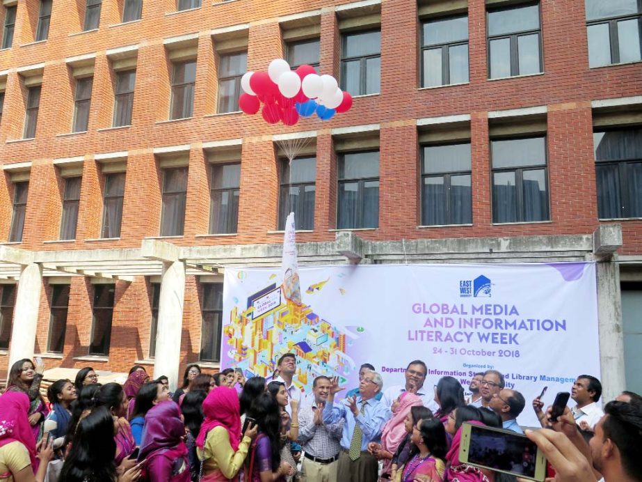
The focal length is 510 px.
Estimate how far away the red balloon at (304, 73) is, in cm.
857.8
